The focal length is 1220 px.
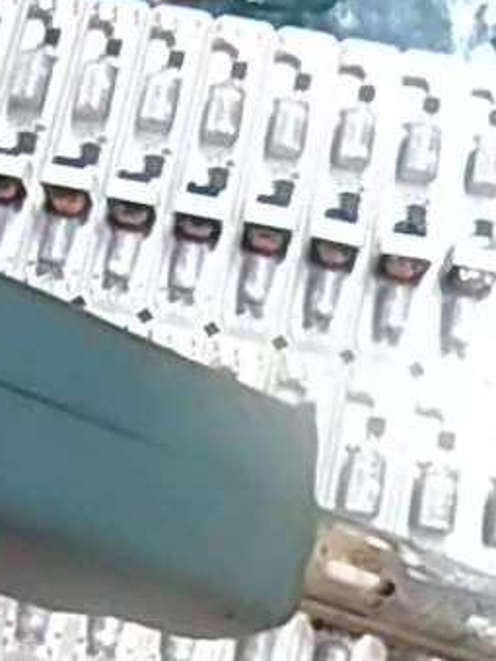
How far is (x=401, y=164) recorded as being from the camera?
0.271 metres

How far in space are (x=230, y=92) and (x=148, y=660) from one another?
0.124 metres

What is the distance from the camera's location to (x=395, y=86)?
28.0cm

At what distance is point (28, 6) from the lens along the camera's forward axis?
28.4 centimetres

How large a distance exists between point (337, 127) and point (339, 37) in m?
0.024

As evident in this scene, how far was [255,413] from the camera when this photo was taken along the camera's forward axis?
5.82 inches

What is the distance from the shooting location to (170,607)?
144 millimetres

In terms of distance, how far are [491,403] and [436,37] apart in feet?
0.283

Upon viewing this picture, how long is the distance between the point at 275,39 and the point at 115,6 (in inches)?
1.52

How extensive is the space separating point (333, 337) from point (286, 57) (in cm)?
6.7

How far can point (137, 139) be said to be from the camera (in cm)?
27.8

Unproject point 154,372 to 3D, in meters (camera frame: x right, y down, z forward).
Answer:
(-0.011, 0.005, 0.138)

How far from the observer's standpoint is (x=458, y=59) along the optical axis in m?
0.281

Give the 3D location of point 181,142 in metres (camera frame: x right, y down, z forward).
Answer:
(-0.015, -0.043, 0.276)

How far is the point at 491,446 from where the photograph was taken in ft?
0.854

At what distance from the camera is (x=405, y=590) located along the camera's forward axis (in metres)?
0.167

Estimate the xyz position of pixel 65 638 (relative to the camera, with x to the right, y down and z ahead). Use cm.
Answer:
(-3.7, 6.2, 25.0)
